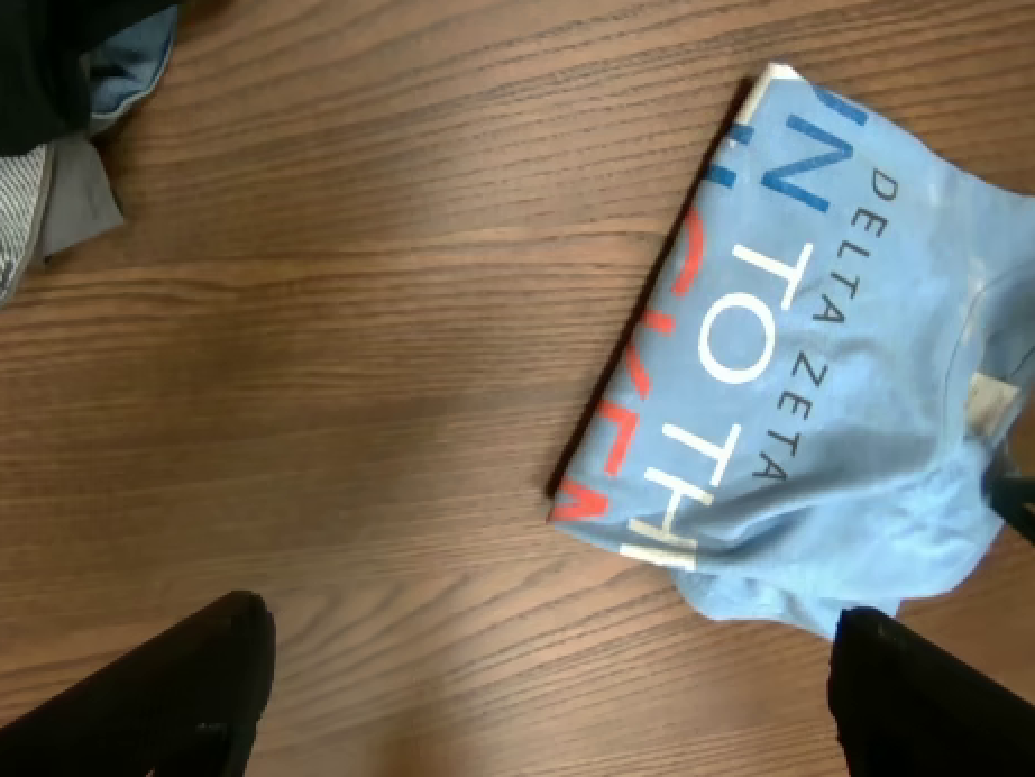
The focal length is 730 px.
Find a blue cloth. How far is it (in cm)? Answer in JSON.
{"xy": [876, 295], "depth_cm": 34.8}
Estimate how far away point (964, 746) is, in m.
0.066
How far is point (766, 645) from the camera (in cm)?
40.0
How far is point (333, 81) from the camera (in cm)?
30.2
